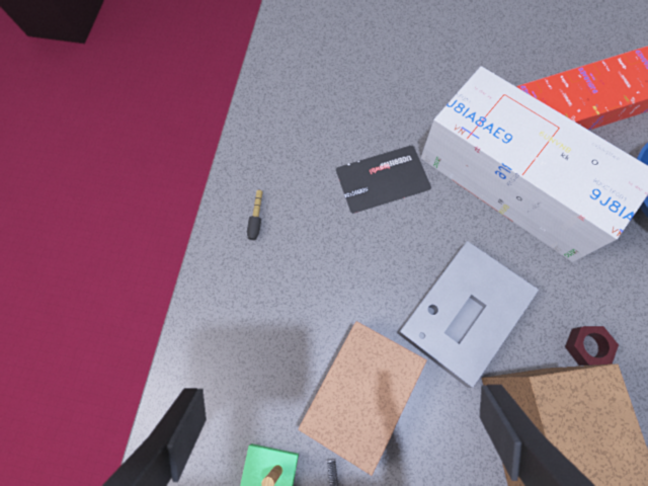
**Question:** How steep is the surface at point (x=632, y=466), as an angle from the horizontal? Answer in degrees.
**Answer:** approx. 0°

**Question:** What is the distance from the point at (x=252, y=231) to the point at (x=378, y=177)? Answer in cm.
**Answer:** approx. 14 centimetres

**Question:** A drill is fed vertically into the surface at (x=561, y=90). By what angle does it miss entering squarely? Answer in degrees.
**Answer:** approx. 0°

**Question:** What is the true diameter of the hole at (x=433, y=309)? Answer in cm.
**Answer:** approx. 1 centimetre

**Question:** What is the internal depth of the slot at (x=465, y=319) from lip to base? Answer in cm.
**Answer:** approx. 1 centimetre

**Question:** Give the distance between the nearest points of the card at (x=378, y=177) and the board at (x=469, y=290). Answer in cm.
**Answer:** approx. 7 centimetres

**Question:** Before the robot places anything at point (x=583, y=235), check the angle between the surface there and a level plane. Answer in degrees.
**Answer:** approx. 90°

